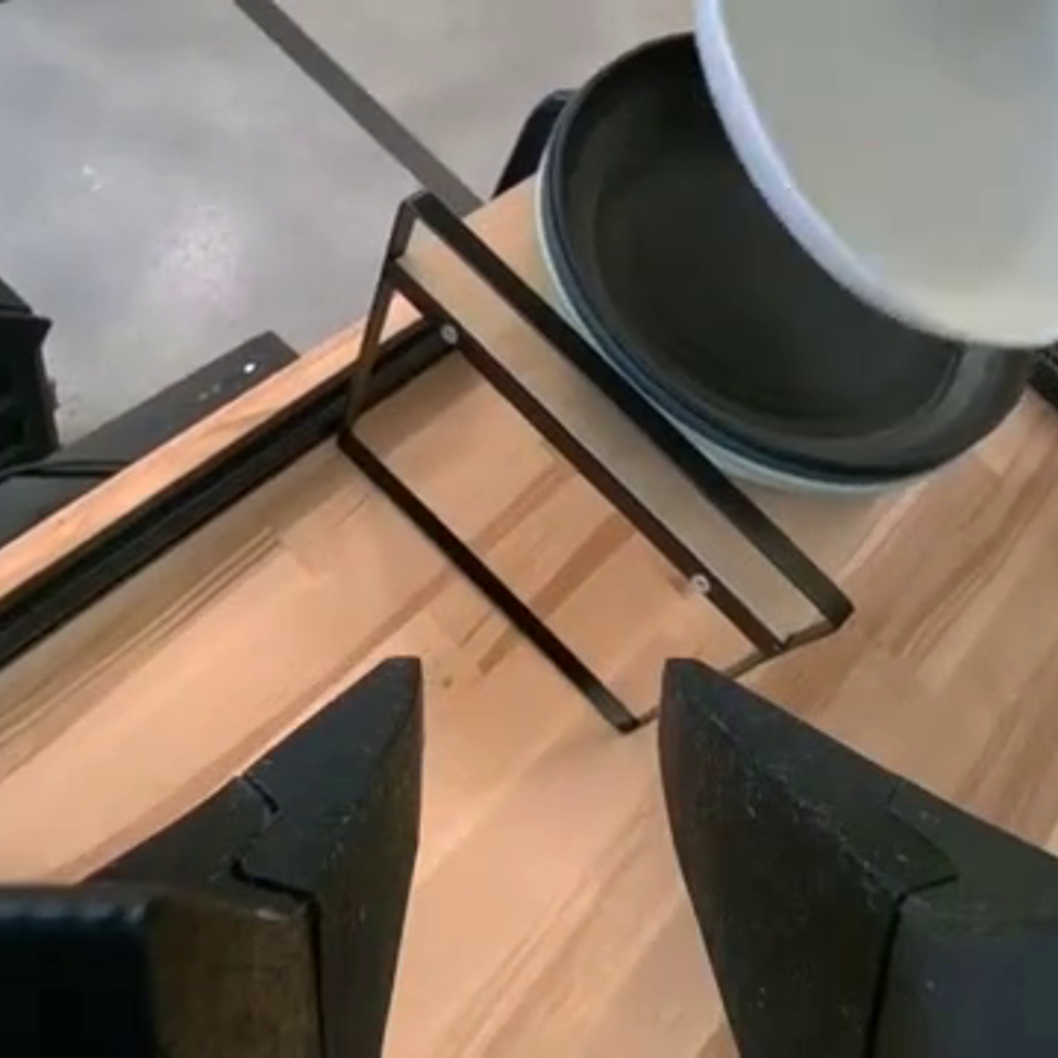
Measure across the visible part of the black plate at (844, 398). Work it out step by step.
Actual size ≈ 18.2 cm
Edges: (562, 115), (931, 465)
Size in the image = √((931 − 562)² + (465 − 115)²) = 509 px
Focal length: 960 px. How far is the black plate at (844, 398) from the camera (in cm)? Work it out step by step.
Distance = focal length × actual size ÷ size in the image = 960 × 18.2 ÷ 509 = 34.3 cm
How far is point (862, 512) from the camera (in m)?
0.56
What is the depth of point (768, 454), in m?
0.32
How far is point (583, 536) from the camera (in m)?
0.50
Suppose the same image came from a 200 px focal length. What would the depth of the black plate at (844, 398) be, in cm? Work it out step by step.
Distance = focal length × actual size ÷ size in the image = 200 × 18.2 ÷ 509 = 7.2 cm
